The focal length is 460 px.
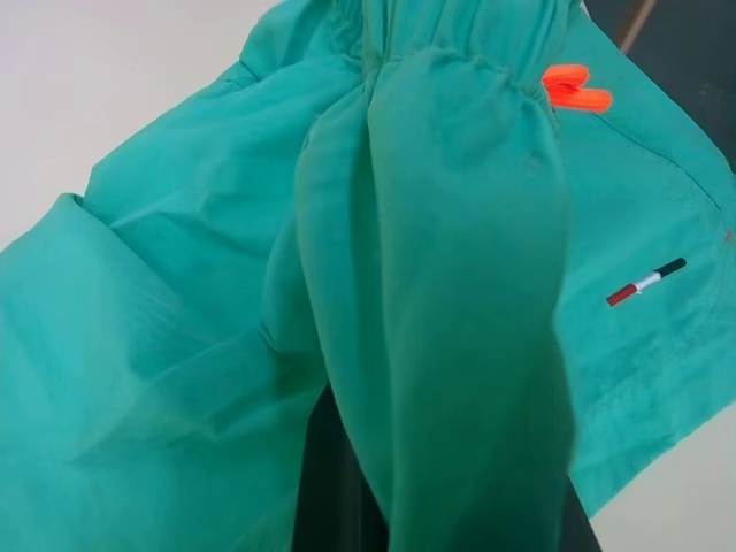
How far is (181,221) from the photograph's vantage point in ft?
0.407

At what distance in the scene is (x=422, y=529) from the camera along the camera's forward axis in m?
0.067

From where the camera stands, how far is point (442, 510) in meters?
0.069

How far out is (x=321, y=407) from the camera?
0.235 feet

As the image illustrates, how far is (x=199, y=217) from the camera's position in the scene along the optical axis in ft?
0.404

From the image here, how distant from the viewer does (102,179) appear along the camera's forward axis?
13.7cm

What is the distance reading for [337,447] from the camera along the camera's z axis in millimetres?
68

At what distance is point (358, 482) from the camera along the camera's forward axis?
6.5 cm

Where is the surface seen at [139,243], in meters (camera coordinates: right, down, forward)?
(-0.063, -0.010, 0.125)

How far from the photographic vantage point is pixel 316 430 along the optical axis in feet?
0.228
